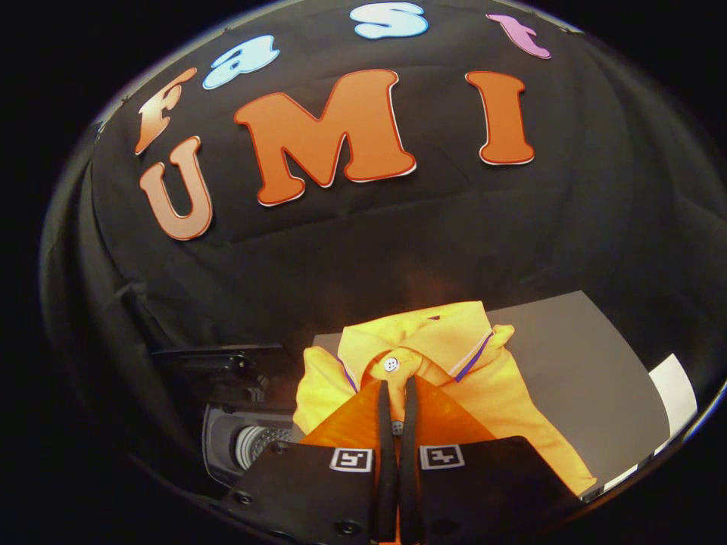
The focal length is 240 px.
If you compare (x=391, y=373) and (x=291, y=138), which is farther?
(x=291, y=138)

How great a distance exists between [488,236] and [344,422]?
0.654m

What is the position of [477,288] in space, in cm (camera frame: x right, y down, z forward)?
(35.3, 5.5, 70.0)

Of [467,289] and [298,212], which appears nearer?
[298,212]

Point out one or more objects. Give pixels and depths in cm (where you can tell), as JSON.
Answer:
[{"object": "white strip", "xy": [675, 390]}, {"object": "washing machine", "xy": [239, 443]}, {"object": "yellow polo shirt", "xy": [436, 356], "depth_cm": 14.4}]

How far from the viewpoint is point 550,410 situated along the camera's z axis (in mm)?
154

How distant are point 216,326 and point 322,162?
2.629 ft

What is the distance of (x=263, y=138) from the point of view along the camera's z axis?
45.3 cm

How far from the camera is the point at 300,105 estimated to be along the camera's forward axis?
16.14 inches

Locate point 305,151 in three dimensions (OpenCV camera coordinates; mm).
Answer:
(-143, -316, 482)

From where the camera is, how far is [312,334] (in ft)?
2.684

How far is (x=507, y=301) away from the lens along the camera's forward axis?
732 mm

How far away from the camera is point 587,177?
452 mm

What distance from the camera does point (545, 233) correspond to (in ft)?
1.921

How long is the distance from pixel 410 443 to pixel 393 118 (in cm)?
60.0

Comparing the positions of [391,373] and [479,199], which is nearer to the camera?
[391,373]

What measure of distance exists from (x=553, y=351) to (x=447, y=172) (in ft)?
1.621

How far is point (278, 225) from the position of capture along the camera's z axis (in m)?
0.592
